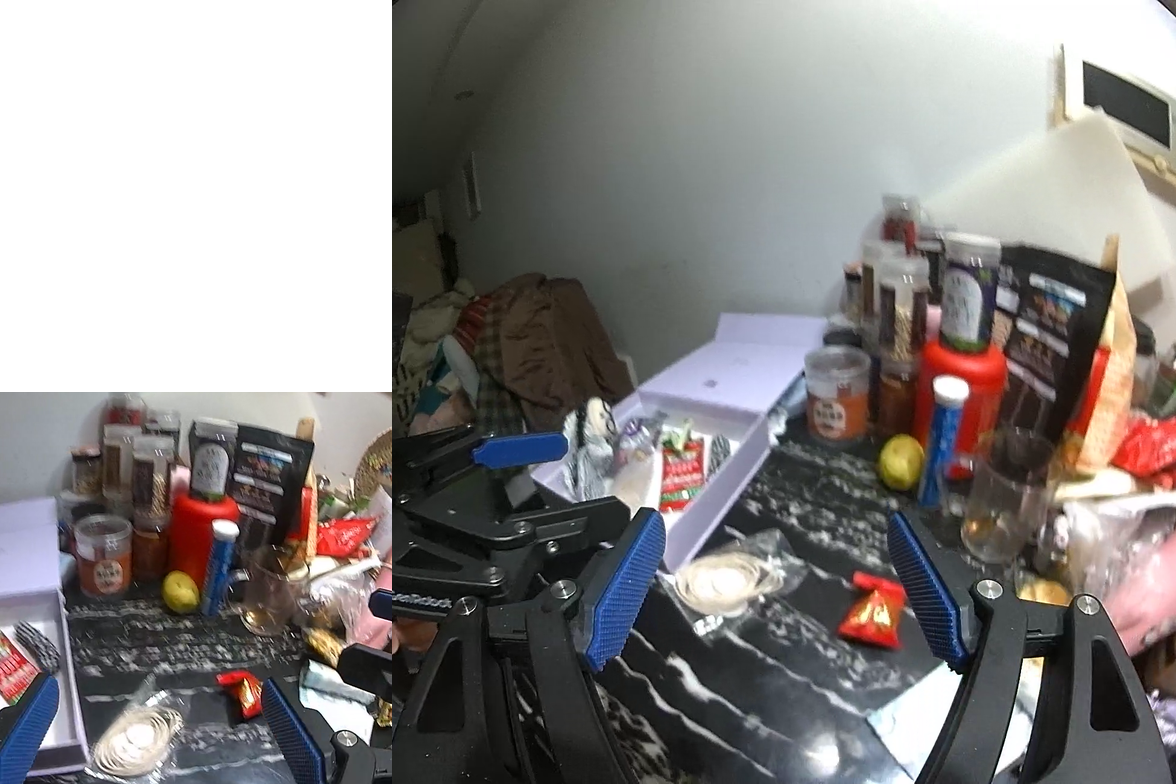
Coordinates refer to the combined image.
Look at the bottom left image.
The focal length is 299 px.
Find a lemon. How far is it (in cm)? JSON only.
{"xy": [180, 592], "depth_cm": 42.3}
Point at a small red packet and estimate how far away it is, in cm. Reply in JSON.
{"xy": [243, 689], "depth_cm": 31.1}
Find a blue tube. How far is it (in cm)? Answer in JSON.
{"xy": [218, 568], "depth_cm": 39.2}
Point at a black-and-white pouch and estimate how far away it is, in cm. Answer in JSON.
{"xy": [36, 646], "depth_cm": 33.5}
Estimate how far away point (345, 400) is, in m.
0.520
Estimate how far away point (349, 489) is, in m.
0.612
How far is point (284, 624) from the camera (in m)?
0.424
